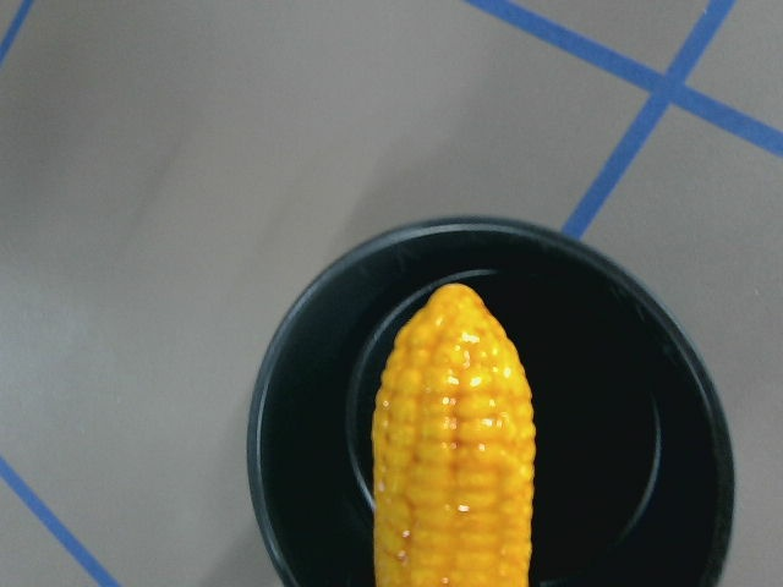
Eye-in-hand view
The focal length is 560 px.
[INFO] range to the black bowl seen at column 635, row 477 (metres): 0.26
